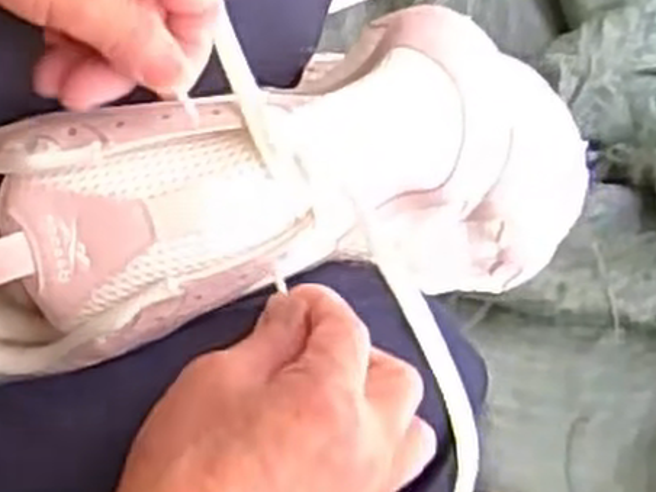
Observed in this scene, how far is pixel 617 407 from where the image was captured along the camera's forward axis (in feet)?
3.034

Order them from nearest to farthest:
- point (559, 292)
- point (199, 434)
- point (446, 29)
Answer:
point (199, 434) < point (446, 29) < point (559, 292)

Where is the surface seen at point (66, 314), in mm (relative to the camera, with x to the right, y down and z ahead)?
(-93, 25, 381)

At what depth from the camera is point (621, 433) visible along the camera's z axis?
36.34 inches

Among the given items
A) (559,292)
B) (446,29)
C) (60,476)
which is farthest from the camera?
(559,292)

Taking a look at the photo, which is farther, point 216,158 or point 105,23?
point 216,158

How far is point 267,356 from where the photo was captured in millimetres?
351

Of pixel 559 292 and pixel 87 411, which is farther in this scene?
pixel 559 292

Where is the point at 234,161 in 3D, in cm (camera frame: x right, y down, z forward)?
(-3.3, -3.0, 38.7)

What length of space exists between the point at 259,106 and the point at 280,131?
0.039 feet

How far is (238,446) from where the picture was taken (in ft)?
1.046

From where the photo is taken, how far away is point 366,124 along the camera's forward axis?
402mm

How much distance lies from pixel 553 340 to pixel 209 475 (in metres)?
0.631

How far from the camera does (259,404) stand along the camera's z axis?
325 mm

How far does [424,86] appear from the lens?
407mm

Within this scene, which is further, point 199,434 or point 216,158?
point 216,158

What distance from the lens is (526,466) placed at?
0.891 m

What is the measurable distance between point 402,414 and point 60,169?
143mm

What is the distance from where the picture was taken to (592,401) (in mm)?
917

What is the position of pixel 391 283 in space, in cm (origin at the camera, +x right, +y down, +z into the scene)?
(2.4, 1.4, 43.0)

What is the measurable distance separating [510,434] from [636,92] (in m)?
0.291

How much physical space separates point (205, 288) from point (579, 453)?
0.590 m

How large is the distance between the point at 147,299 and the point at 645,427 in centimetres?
64.6
